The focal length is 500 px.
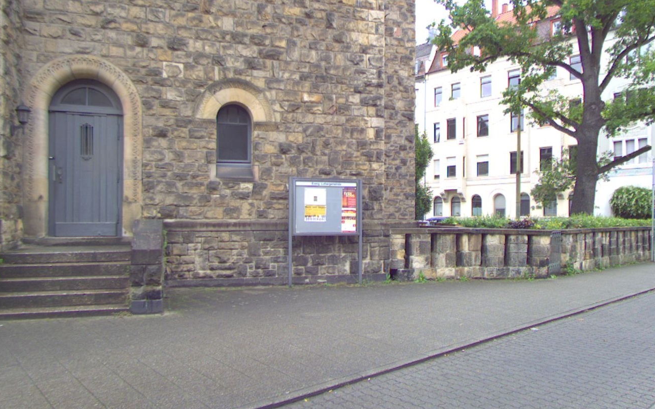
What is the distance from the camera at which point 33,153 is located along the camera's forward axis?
27.7ft

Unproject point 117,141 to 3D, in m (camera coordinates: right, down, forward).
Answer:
(-3.80, -1.09, 9.08)

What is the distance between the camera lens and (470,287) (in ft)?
30.9

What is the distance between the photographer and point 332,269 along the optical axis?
980cm

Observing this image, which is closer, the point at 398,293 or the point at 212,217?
the point at 398,293

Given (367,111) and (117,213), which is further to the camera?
(367,111)

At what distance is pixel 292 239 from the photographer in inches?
376

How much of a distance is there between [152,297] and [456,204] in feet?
151

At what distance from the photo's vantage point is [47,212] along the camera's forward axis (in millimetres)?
8698

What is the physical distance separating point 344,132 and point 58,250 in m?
5.58

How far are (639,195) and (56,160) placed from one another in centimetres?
3902

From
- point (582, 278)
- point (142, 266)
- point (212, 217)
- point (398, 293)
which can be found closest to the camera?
point (142, 266)

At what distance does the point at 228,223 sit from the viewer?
9.28 m

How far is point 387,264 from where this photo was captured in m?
10.2

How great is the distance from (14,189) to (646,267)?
50.3 feet

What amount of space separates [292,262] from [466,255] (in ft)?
12.8

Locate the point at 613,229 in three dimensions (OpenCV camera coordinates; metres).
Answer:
(8.15, 0.71, 14.37)

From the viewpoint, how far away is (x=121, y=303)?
6847mm

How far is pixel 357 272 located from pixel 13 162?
6295 mm

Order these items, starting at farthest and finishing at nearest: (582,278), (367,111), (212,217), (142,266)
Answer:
1. (582,278)
2. (367,111)
3. (212,217)
4. (142,266)

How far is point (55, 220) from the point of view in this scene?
344 inches

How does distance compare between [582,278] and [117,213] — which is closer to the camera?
[117,213]

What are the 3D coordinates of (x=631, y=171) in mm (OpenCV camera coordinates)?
(22994, -2411, 38181)
